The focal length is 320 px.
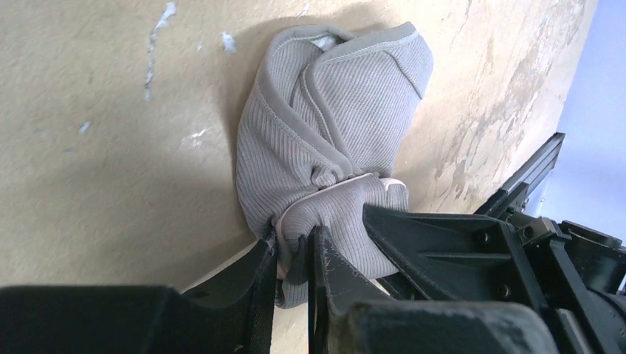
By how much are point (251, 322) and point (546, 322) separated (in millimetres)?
134

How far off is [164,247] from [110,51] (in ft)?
0.229

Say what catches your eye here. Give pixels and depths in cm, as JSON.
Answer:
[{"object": "grey ribbed fabric brief", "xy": [325, 125], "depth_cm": 14.6}, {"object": "beige mottled tabletop", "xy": [111, 147], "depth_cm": 9.7}]

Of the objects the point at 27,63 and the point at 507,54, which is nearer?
the point at 27,63

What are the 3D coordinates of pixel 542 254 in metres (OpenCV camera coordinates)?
(0.114, 0.038, 0.159)

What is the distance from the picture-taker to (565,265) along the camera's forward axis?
15.1 centimetres

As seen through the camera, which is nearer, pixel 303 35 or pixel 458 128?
pixel 303 35

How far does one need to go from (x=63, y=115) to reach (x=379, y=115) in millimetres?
126

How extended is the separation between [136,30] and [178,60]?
0.046 ft

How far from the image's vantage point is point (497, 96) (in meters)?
0.314

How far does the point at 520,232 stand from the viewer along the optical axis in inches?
6.62

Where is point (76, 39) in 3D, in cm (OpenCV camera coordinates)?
(-6.4, -3.7, 8.3)

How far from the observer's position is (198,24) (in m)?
0.103

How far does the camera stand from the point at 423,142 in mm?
237

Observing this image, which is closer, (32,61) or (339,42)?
(32,61)

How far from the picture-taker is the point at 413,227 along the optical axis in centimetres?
16.7

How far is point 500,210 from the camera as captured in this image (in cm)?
43.7

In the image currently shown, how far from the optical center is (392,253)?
15.4 centimetres
